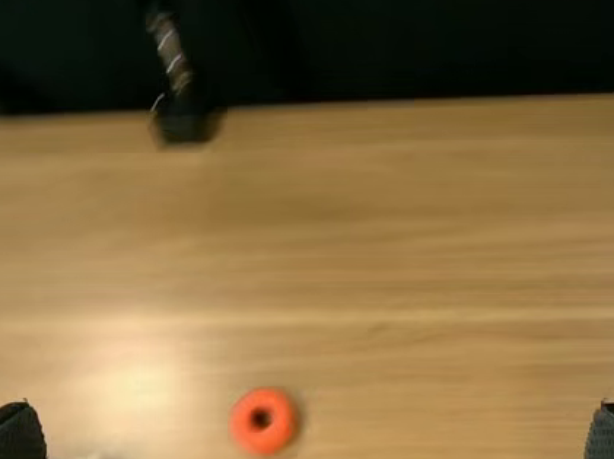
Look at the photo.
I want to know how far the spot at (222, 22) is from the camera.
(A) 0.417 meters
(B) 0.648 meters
(B)
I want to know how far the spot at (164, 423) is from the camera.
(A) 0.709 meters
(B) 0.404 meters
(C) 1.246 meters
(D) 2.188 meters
(B)
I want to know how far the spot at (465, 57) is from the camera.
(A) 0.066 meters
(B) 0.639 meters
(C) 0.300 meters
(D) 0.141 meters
(B)
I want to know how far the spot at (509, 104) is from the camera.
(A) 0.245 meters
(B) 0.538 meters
(B)
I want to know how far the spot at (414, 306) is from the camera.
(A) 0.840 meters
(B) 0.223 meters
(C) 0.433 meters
(C)
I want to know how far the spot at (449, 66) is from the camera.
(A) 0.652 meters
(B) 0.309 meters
(A)
